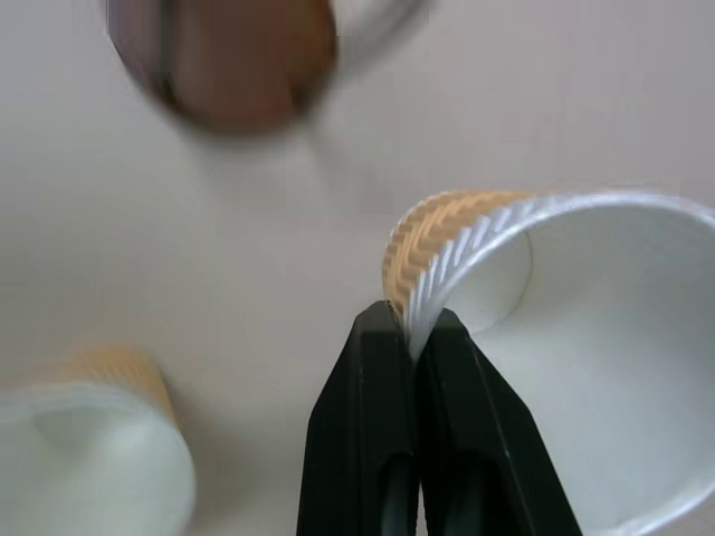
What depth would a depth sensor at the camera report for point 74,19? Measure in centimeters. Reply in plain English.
That's 19cm.
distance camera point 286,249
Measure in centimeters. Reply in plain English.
Somewhere near 24cm.
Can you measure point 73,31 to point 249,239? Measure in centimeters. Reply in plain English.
Best guess: 12cm.
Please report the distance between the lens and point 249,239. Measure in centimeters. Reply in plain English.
23cm, roughly.
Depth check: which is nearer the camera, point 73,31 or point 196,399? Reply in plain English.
Closer: point 73,31
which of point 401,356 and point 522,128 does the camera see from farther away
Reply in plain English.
Point 522,128 is farther.
